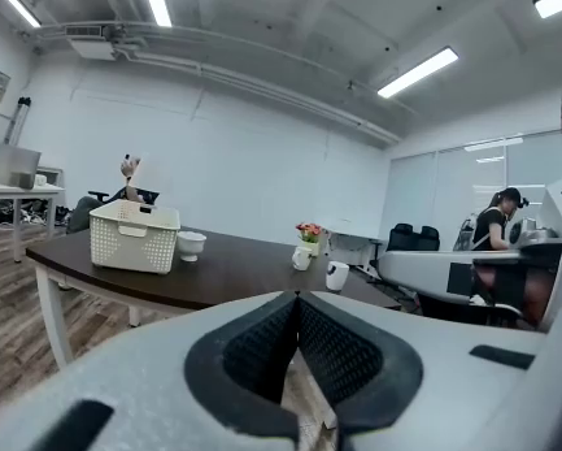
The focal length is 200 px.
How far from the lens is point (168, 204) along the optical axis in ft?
9.515

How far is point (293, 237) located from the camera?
347.4 centimetres

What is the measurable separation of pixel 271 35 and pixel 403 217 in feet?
12.502

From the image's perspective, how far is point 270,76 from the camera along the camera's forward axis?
107.96 inches

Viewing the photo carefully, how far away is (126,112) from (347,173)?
4138 millimetres

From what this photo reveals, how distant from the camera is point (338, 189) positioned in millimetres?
3519

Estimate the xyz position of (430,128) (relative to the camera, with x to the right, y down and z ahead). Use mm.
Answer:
(2503, -1563, 2477)

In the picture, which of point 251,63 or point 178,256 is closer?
point 178,256

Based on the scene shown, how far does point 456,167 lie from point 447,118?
0.847 m

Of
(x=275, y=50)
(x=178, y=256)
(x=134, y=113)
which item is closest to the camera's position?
(x=178, y=256)

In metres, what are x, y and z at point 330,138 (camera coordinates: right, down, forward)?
(0.930, -1.636, 3.370)

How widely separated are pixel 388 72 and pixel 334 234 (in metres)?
2.931

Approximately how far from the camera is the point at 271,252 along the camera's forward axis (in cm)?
103.1

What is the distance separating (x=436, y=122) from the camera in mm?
2347

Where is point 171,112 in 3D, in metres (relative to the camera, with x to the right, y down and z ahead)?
(-1.845, -1.802, 2.682)

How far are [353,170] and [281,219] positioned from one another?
1712 millimetres

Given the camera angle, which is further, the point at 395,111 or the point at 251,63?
the point at 395,111

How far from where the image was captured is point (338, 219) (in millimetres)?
3601

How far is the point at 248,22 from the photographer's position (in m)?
2.095

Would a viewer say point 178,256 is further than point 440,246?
No

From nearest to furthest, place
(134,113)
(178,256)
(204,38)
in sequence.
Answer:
(178,256)
(204,38)
(134,113)

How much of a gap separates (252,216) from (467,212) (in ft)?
10.418

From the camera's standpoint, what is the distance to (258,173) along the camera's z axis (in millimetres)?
3170
